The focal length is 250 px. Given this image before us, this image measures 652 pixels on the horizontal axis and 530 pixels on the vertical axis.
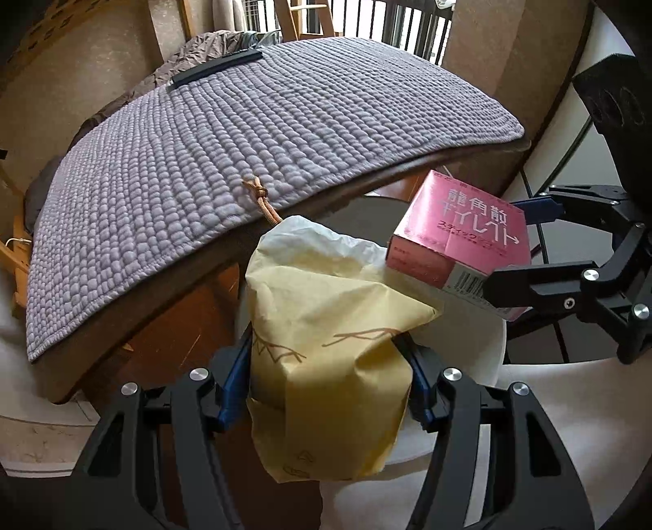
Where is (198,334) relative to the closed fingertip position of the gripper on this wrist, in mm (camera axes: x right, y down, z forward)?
(-492, 242, 745)

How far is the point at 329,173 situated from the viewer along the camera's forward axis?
0.540ft

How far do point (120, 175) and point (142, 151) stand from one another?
37mm

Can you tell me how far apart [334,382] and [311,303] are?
27 mm

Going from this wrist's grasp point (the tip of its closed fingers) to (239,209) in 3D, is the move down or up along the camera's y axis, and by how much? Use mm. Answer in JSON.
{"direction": "up", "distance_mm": 69}

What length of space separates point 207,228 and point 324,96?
191 millimetres

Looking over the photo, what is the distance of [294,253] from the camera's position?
99 mm

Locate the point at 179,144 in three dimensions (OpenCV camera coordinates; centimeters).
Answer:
(-13.9, -11.6, 19.4)

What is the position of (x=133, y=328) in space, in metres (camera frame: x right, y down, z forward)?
(-0.126, 0.043, 0.127)

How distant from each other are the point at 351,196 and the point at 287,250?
0.091 meters

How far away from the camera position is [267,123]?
19.7cm

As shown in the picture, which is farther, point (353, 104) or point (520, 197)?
point (520, 197)

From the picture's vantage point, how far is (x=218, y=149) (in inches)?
7.18

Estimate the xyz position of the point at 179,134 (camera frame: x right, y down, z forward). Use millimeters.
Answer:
(-149, -135, 204)

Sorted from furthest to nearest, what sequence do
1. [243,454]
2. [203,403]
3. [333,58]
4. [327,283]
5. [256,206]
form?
[243,454], [333,58], [256,206], [327,283], [203,403]

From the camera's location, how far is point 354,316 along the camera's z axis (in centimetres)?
8.0

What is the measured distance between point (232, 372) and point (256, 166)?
0.473 ft

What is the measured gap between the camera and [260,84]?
245 millimetres

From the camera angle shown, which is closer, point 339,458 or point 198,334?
point 339,458

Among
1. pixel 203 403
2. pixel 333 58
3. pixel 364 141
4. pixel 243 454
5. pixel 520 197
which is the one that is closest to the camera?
pixel 203 403

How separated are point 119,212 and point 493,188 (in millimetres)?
1436

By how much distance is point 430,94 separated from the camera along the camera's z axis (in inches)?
9.50

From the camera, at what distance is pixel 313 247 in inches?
3.93

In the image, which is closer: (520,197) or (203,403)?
(203,403)

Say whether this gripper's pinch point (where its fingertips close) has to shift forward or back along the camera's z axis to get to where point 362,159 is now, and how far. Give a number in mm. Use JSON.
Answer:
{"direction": "forward", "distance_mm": 42}

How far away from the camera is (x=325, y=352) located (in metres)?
0.071

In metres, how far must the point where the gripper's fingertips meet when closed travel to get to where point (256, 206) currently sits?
0.086
